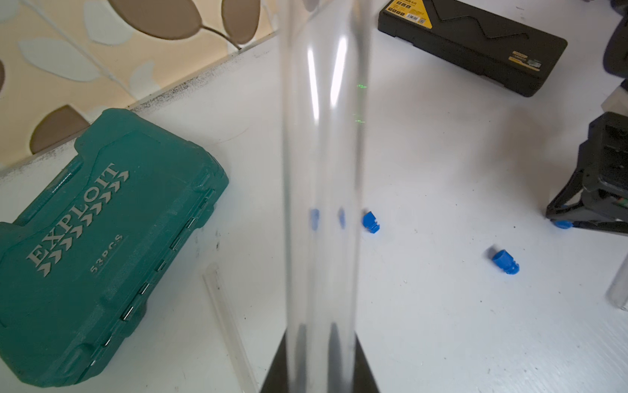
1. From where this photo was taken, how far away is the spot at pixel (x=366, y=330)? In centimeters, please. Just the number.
25
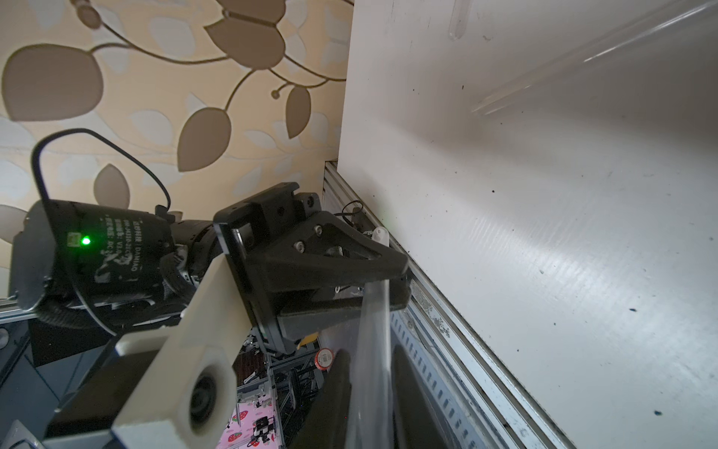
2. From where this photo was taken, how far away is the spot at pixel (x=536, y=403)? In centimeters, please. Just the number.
22
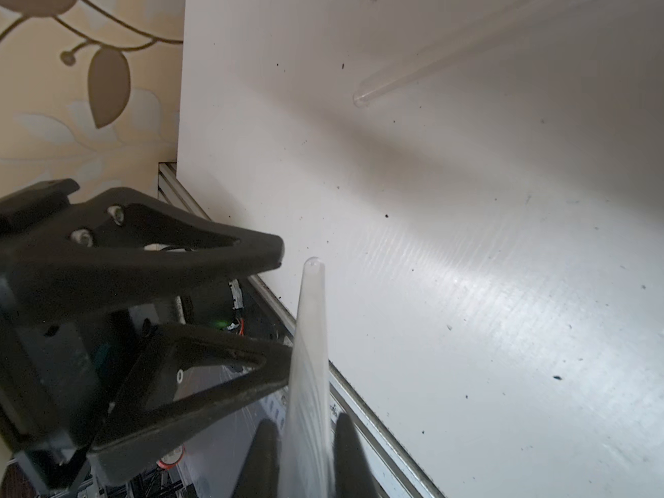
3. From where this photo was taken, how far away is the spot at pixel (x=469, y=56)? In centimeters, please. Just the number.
19
